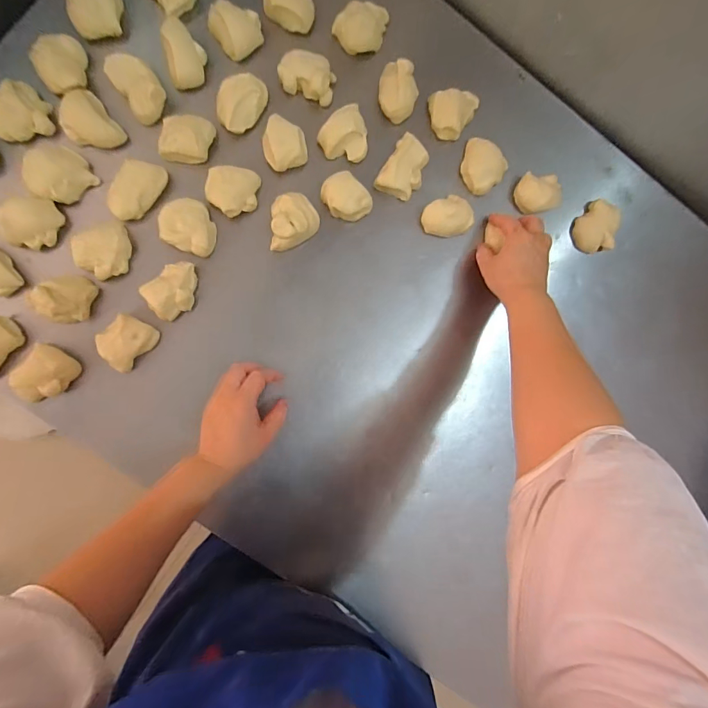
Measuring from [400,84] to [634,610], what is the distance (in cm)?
59.5

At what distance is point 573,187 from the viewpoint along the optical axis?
2.135 ft

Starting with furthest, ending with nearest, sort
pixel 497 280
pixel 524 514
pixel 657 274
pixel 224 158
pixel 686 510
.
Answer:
pixel 657 274 > pixel 224 158 > pixel 497 280 > pixel 524 514 > pixel 686 510

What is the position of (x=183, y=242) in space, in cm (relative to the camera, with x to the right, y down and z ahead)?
(-21.9, -14.4, 51.0)

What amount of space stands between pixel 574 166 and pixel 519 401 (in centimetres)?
47.9

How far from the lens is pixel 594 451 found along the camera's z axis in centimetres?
28.1

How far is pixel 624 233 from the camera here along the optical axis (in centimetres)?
60.4

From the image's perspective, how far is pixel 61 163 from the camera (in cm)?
49.8

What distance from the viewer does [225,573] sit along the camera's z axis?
1.745 ft

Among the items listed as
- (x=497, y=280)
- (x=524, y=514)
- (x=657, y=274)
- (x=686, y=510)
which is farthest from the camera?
(x=657, y=274)

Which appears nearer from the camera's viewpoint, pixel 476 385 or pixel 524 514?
pixel 524 514

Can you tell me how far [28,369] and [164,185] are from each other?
0.908 ft

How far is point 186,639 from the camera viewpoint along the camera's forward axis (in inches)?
16.30

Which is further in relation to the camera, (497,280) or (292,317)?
(292,317)

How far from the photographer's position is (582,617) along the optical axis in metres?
0.216

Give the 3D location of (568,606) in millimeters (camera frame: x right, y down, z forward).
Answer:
(122, 144, 226)

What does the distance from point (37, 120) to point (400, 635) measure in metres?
0.797

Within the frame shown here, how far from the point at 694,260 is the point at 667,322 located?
0.103m

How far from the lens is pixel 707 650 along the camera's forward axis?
7.38 inches

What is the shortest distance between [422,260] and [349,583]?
45.7cm

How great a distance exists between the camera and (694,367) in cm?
62.5

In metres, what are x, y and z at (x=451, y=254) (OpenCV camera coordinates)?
(0.139, -0.141, 0.564)

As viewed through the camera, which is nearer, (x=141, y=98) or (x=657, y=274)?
(x=141, y=98)
